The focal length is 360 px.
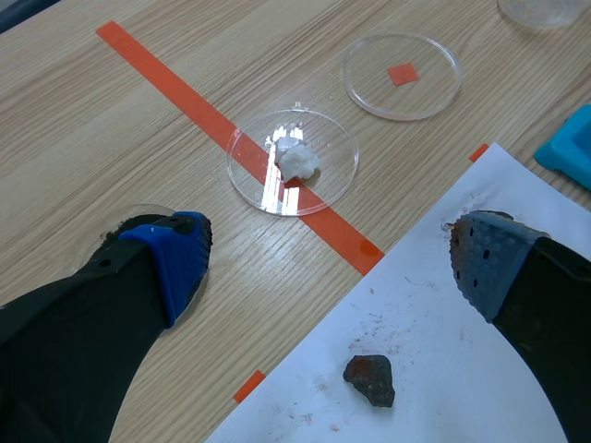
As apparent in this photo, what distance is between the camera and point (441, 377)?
198 millimetres

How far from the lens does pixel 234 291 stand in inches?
8.77

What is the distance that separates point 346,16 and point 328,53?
0.049m

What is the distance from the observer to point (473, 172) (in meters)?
0.248

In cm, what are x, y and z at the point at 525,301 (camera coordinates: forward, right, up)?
(8.9, 5.6, -1.8)

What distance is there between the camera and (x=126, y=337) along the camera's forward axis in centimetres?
8.4

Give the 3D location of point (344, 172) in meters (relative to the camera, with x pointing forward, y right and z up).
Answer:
(0.254, 0.032, 0.039)

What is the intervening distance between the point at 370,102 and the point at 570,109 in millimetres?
148

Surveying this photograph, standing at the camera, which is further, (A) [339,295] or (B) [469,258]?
(A) [339,295]

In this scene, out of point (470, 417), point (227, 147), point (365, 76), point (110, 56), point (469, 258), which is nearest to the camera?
point (469, 258)

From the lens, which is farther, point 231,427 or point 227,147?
point 227,147

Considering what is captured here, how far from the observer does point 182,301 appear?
0.353 feet

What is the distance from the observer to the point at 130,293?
0.280 ft

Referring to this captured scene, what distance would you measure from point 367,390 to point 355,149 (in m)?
0.159

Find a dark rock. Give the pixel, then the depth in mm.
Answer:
(369, 380), 183 mm

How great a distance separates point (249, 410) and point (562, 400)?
0.154 m

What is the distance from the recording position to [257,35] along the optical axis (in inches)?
12.35

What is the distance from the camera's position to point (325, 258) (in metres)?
0.229
